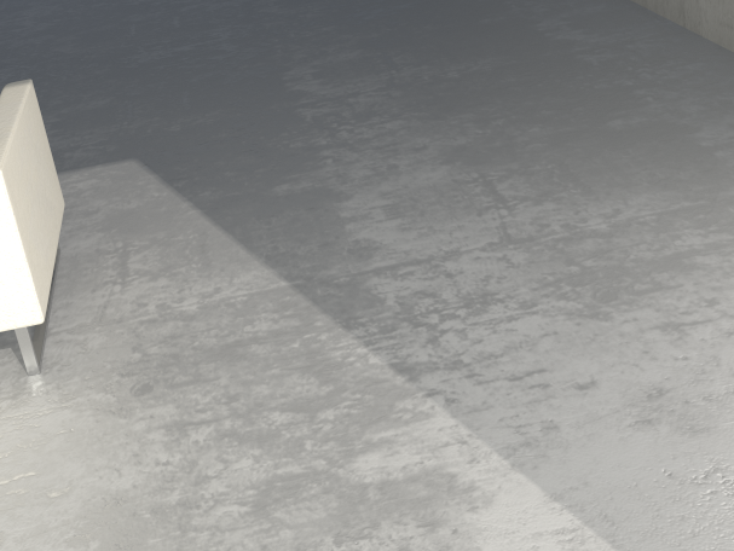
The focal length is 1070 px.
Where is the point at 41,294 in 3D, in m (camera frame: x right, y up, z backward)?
(-0.85, -0.05, -2.75)

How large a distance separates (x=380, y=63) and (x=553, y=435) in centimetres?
284

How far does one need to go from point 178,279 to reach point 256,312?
361 millimetres

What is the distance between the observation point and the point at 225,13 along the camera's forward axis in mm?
6113

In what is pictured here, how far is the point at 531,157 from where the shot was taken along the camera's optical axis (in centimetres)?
367

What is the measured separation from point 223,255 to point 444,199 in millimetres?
732

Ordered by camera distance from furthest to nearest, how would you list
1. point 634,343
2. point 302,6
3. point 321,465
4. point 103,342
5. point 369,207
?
point 302,6 > point 369,207 > point 103,342 > point 634,343 > point 321,465

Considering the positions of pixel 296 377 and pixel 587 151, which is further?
pixel 587 151

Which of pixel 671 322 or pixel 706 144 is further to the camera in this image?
pixel 706 144

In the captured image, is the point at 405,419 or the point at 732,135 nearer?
the point at 405,419

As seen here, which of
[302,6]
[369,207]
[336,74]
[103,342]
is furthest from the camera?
[302,6]

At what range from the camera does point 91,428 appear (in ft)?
8.39

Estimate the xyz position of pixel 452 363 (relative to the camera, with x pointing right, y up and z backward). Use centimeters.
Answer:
(20, -21, -263)

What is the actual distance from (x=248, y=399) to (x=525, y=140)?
1.67 meters

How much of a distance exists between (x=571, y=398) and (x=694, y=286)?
22.5 inches

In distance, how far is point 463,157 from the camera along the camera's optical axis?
3746 mm

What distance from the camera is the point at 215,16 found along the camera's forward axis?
20.0ft

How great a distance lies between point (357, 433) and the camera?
95.4 inches

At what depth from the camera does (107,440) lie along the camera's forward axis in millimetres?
2507

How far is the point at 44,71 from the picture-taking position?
18.1 ft

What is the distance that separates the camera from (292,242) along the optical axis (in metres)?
3.32

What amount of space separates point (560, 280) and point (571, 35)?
2234 millimetres

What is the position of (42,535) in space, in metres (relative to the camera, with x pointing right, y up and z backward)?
(-0.68, -0.55, -2.23)
